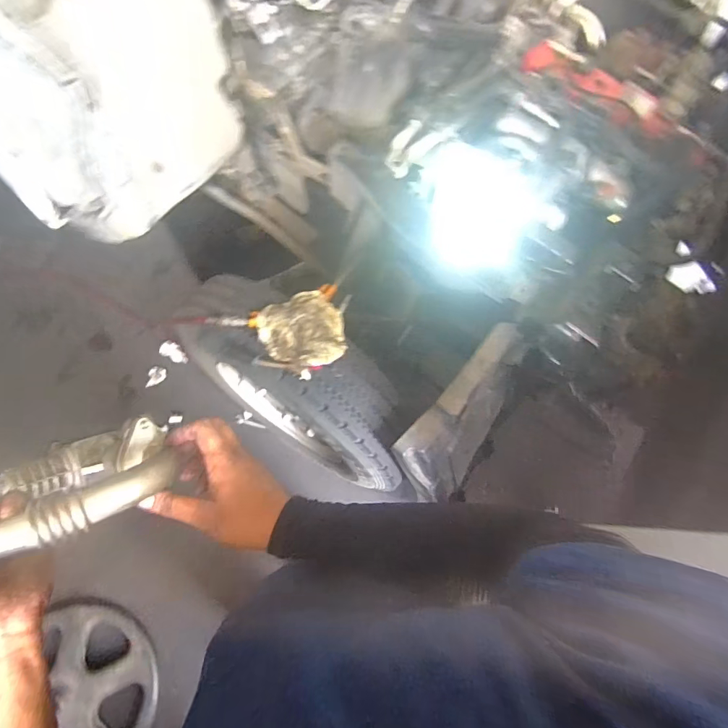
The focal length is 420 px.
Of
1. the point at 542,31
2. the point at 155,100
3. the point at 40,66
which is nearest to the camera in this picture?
the point at 40,66

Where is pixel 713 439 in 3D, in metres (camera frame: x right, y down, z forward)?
(0.676, 0.151, 0.854)

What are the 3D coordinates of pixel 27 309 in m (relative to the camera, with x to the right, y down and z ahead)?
(-1.239, -0.195, 1.496)

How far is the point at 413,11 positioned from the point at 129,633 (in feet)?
5.641

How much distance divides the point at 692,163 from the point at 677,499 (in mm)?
677

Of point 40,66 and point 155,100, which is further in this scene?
point 155,100

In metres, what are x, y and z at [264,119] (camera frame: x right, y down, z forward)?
(-0.285, -0.689, 1.223)

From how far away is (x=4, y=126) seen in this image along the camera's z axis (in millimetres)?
950

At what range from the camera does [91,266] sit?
1550 millimetres

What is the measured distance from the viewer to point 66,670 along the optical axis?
1091 mm

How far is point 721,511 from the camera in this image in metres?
0.827

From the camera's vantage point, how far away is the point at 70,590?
4.083 feet

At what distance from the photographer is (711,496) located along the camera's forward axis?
84.7cm

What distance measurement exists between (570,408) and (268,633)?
4.643 ft

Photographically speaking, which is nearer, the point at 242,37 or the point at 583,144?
the point at 583,144

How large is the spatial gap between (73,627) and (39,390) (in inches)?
32.36

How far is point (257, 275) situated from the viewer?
176.9 cm

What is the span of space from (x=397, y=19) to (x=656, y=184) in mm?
611

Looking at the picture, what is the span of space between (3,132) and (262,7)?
0.772 metres

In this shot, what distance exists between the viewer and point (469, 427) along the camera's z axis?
92.2 cm

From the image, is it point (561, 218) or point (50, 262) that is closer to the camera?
point (561, 218)

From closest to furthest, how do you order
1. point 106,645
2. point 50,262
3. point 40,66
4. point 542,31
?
point 40,66, point 542,31, point 106,645, point 50,262

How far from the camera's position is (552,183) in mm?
864
